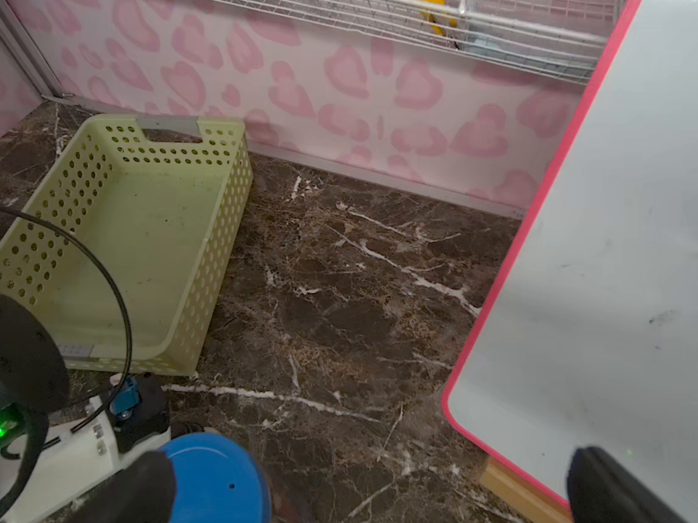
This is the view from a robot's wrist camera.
Depth of the wooden block near [506, 485] from the viewer, in millimetres? Digits only.
Answer: 307
Where is the wooden block near [506, 485] vertically relative to where my hand is pointing, in the wrist camera image, in millimetres?
Answer: down 202
Is the gripper to the left of the wooden block near [506, 485] in the image? Yes or no?
Answer: yes
